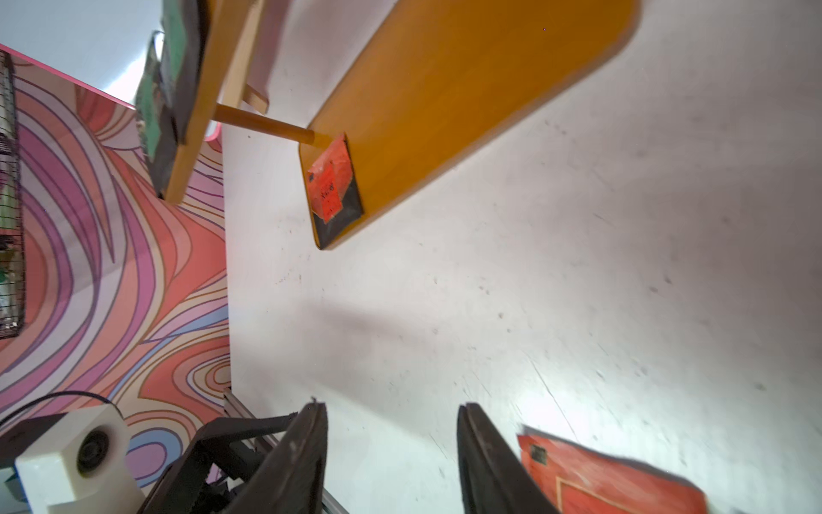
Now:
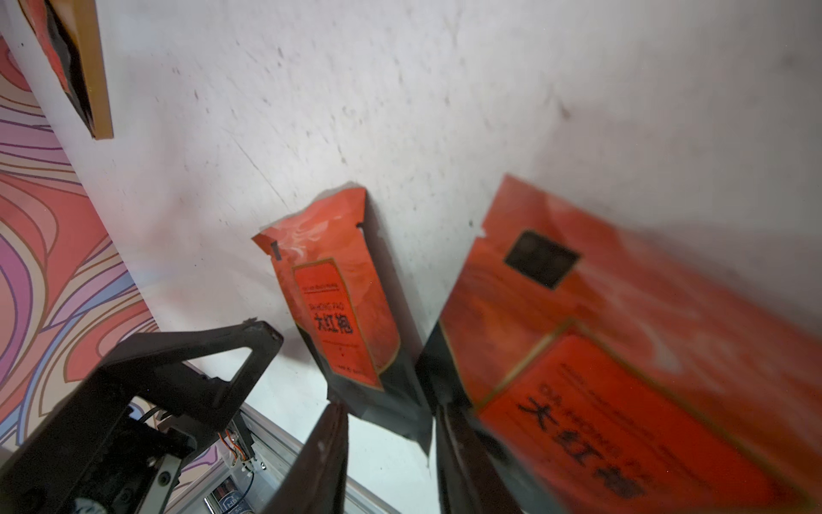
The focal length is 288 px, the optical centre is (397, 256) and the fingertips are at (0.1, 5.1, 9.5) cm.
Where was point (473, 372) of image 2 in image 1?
out of view
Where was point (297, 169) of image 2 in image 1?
[611, 428]
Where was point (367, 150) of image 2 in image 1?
[720, 475]
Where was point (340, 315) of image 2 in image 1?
out of view
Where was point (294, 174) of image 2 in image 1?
[604, 428]
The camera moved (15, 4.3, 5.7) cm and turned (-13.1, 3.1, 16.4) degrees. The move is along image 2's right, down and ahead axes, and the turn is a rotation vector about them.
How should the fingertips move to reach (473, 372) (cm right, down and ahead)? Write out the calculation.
Match in image 1: out of view, so can't triangulate
Depth ≈ 8.2 cm
Right of the camera ≈ 2.2 cm
Down from the camera ≈ 3.1 cm
Offset = (right, down, depth) − fingertips = (2.2, 3.1, 8.2) − (0.1, 5.1, 9.5) = (2.1, -2.0, -1.3) cm
Between the fingers? no
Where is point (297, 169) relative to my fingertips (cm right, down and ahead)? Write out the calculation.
Match in image 1: (611, 428)
Lens distortion: small
With the camera's turn undone = (611, 428) rotated by (13.1, -3.1, -16.4) degrees = (599, 289)
Shift in x = 599 − 297 = 302 px
Pixels from centre = 599 − 397 = 202 px
Depth = (focal length × move right − pixels from centre × move ahead) ÷ shift = (288 × 15 − 202 × 5.7) ÷ 302 = (4320 − 1151.4) ÷ 302 = 3168.6 ÷ 302 = 10.5 cm
Right of the camera ≈ -3.6 cm
Down from the camera ≈ -3.0 cm
Offset = (right, down, depth) − fingertips = (-3.6, -3.0, 10.5) − (0.1, 5.1, 9.5) = (-3.7, -8.1, 1.0) cm
Between the fingers? no
